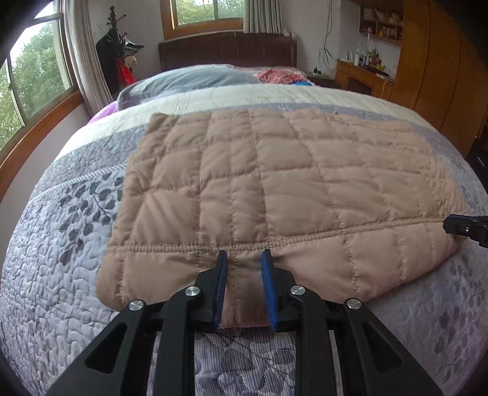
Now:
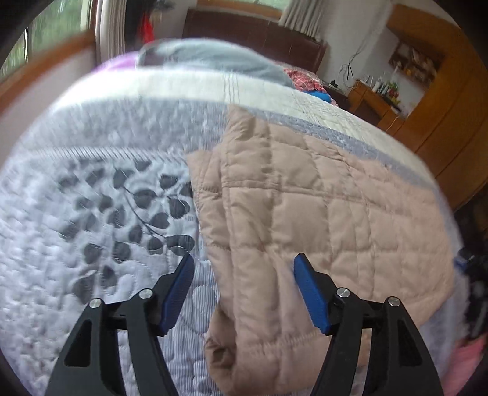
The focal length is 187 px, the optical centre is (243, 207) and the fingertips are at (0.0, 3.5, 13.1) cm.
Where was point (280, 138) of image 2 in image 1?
[183, 121]
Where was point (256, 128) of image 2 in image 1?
[165, 122]
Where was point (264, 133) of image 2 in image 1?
[170, 123]
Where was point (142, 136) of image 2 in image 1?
[109, 159]
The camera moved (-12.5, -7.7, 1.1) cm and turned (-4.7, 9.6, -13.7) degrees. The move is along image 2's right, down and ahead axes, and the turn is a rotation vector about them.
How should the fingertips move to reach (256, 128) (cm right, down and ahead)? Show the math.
Same point in image 1: (165, 122)
Lens distortion: too large to triangulate
Depth: about 18.5 cm
Right of the camera: about 1.4 cm
Down from the camera: about -8.4 cm
From the fingertips = (right, down, depth) - fingertips = (1.4, -8.4, 18.5) - (0.0, 3.5, 13.1) = (1.4, -11.9, 5.4) cm
Is that point where the fingertips would close? no
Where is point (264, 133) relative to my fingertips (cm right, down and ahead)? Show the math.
Same point in image 1: (170, 123)
Lens distortion: too large to triangulate
Depth: about 18.6 cm
Right of the camera: about 2.2 cm
Down from the camera: about -7.8 cm
From the fingertips = (right, down, depth) - fingertips = (2.2, -7.8, 18.6) - (0.0, 3.5, 13.1) = (2.2, -11.3, 5.5) cm
Is that point where the fingertips would close? no
